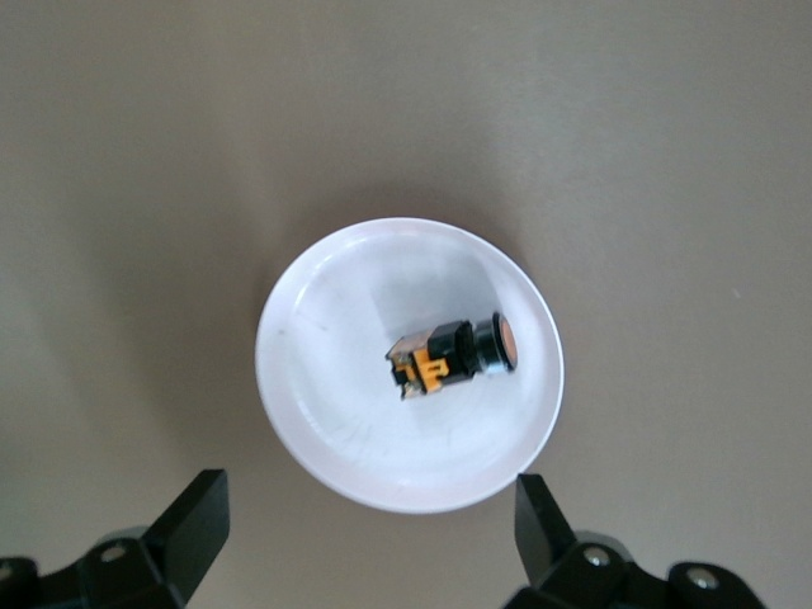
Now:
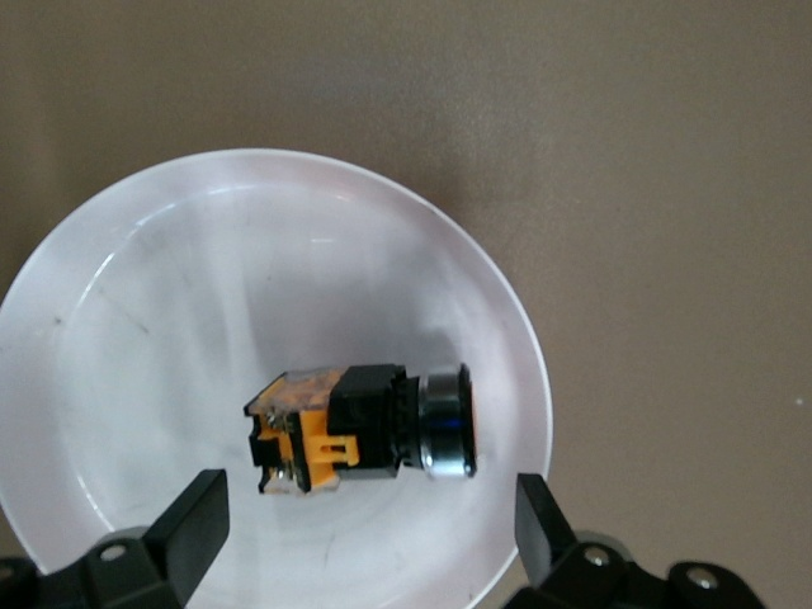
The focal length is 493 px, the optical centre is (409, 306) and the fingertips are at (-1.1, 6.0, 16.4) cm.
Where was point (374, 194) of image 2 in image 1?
[429, 229]
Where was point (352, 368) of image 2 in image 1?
[438, 326]
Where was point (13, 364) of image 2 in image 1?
[266, 359]
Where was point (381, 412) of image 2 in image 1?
[454, 345]
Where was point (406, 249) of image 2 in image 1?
[455, 254]
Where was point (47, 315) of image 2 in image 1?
[275, 330]
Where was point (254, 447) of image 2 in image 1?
[394, 375]
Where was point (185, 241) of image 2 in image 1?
[336, 276]
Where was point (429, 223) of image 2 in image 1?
[463, 239]
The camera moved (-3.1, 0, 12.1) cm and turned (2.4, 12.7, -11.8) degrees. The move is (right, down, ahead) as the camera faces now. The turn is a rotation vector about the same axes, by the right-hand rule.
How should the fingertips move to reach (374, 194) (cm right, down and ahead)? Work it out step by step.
Match in image 1: (429, 229)
Lens distortion: small
Corrected for the turn = (429, 229) rotated by (-2.4, -12.7, 11.8) degrees = (333, 244)
Disparity in y = 244 - 194 = 50 px
Pixels from centre = 244 - 306 = -62 px
Depth = (focal length * move down - pixels from centre * move ahead) / disparity = (493 * 0 - (-62) * 12.1) / 50 = (0 - (-750.2)) / 50 = 750.2 / 50 = 15.0 cm
Right of the camera = (x - centre x) * depth / focal length = (374 - 409) * 15.0 / 493 = -1.1 cm
Down from the camera = (y - centre y) * depth / focal length = (194 - 306) * 15.0 / 493 = -3.4 cm
Offset = (right, down, depth) - fingertips = (-1.1, -3.4, 15.0) - (-1.1, 6.0, 16.4) = (0.0, -9.4, -1.4) cm
Would the fingertips close on that exact spot? no
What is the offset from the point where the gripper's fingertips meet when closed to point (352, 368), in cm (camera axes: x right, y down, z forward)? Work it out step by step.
Match in image 1: (438, 326)
Lens distortion: small, but the shift is too small to rely on once the turn is undone
Estimated depth ~ 16.6 cm
Right of the camera = (x - centre x) * depth / focal length = (352 - 409) * 16.6 / 493 = -1.9 cm
Down from the camera = (y - centre y) * depth / focal length = (368 - 306) * 16.6 / 493 = 2.1 cm
Offset = (right, down, depth) - fingertips = (-1.9, 2.1, 16.6) - (-1.1, 6.0, 16.4) = (-0.8, -3.9, 0.2) cm
Would the fingertips close on that exact spot? no
